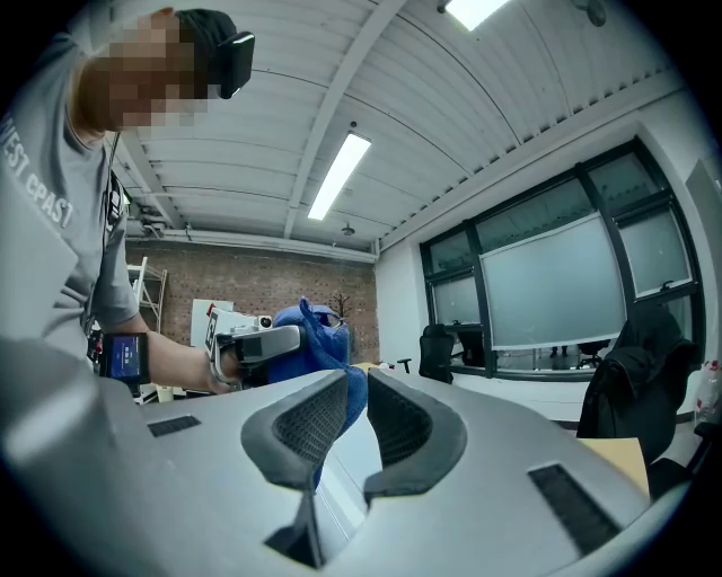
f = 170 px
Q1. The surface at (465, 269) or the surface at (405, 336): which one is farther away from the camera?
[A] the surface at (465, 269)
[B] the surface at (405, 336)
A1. [B] the surface at (405, 336)

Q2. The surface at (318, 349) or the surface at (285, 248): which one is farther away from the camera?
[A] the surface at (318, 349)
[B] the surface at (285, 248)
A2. [B] the surface at (285, 248)

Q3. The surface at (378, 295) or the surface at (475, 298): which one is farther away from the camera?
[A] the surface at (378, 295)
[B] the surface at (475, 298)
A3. [A] the surface at (378, 295)

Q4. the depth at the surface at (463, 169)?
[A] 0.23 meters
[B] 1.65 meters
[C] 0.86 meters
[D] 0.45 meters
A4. [B] 1.65 meters

